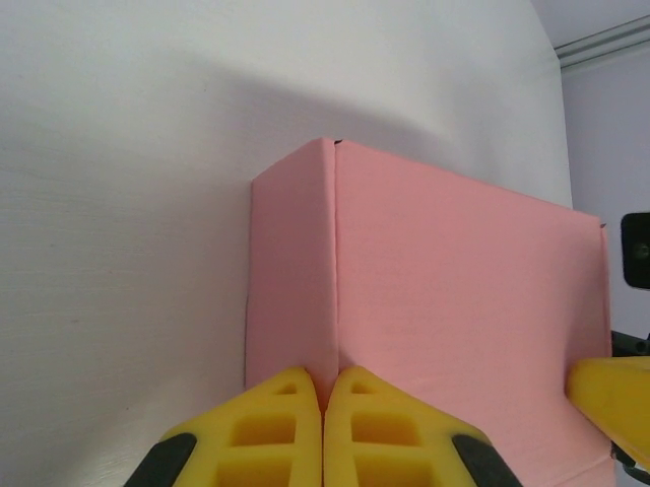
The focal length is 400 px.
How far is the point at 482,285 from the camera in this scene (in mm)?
128

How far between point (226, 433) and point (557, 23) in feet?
2.591

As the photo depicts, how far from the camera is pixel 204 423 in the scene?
0.219ft

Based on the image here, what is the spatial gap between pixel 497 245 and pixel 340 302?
0.070 meters

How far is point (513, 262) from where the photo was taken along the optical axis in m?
0.139

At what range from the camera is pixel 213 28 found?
0.124m

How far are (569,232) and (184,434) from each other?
164mm

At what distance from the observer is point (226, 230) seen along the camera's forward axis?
122 millimetres

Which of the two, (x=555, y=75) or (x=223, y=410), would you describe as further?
(x=555, y=75)

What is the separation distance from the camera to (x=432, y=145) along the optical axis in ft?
0.797

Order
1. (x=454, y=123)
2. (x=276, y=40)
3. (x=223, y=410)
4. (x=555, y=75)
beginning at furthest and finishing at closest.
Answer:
(x=555, y=75), (x=454, y=123), (x=276, y=40), (x=223, y=410)

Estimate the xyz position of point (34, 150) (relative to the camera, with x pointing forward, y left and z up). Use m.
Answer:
(0.085, 0.062, 0.020)

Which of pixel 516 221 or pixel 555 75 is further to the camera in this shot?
pixel 555 75

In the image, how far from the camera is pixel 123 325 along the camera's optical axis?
9.6 cm

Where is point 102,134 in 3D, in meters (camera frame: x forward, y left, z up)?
(0.096, 0.053, 0.026)

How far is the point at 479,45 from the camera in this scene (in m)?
0.337

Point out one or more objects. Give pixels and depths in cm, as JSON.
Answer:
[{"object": "box", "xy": [456, 294], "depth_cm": 12.0}]

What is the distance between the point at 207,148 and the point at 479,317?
0.325ft
